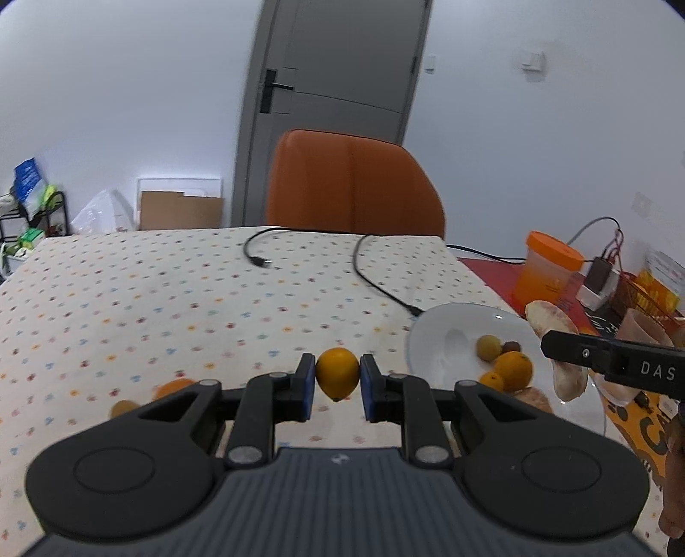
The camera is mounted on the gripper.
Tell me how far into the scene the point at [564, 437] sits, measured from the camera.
5.5 cm

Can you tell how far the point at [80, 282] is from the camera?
27.8 cm

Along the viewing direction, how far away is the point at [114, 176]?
128.1 cm

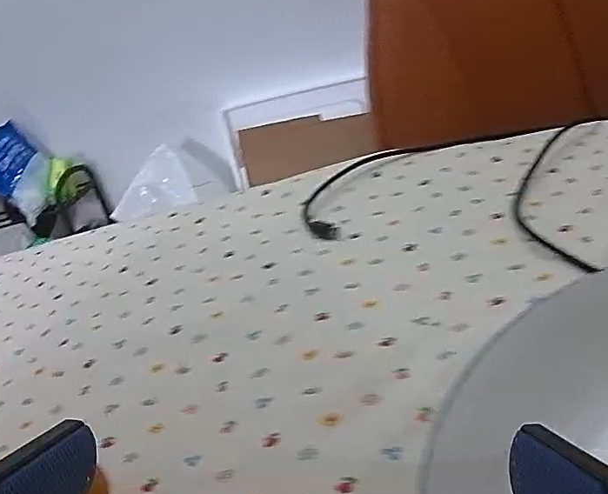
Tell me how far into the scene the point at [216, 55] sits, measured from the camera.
171.7 cm

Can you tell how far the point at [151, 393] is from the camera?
31.9 cm

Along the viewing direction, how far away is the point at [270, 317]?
34.8 cm

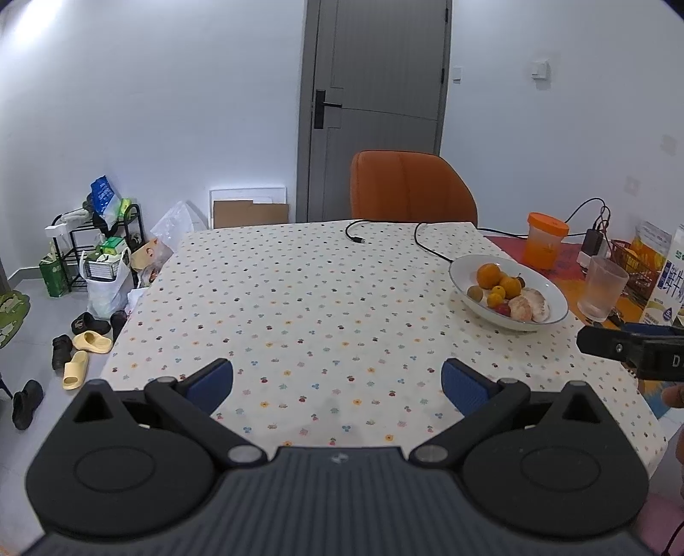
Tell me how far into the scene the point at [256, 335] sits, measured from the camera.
37.2 cm

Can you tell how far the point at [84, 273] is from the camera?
136.0 cm

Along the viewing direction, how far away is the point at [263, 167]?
172.9 cm

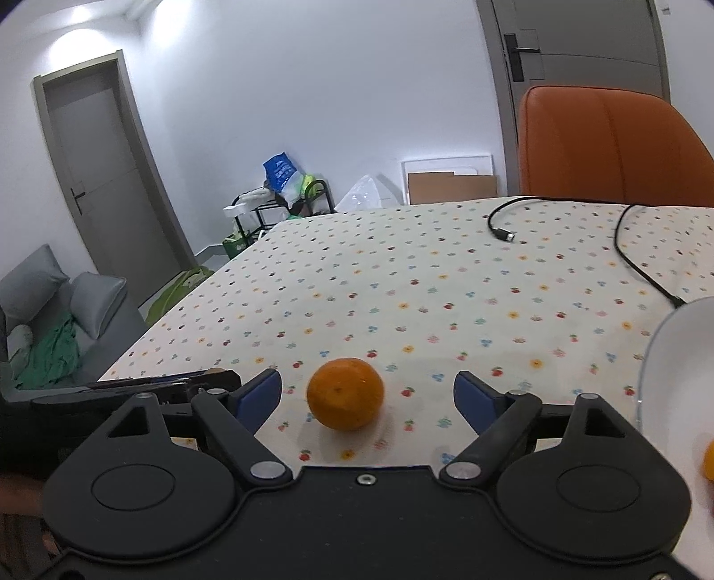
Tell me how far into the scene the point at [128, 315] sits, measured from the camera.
127.4 cm

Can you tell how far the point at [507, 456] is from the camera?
6.0 cm

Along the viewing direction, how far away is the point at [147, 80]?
178.2 cm

